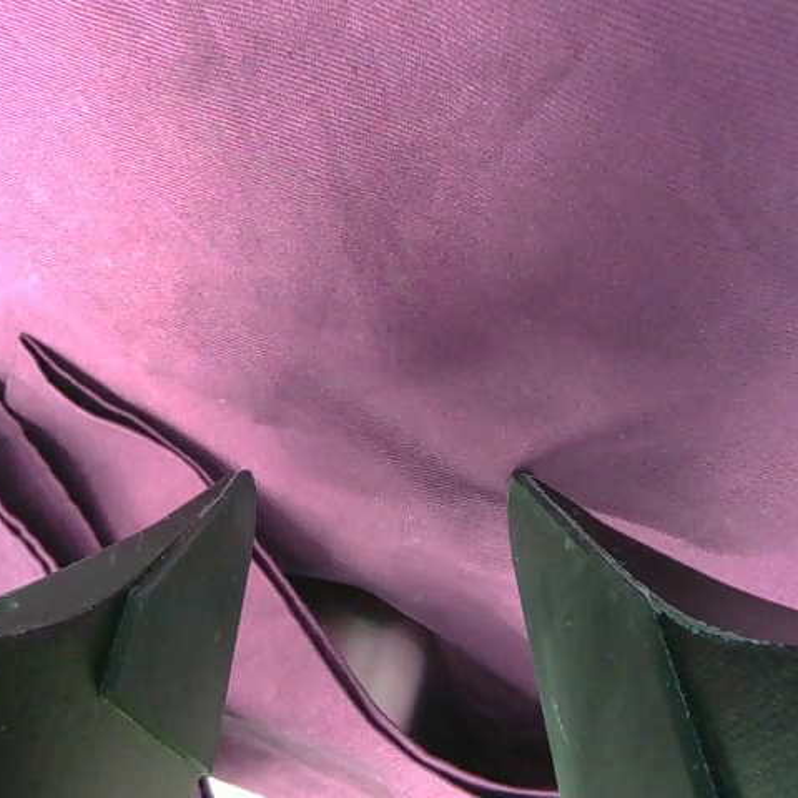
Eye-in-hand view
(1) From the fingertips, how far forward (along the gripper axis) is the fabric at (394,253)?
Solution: 1.1 centimeters
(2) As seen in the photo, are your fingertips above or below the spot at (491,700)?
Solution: above
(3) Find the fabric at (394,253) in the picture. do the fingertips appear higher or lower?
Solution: lower
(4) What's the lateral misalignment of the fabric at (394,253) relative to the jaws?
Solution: right 0.3 centimeters
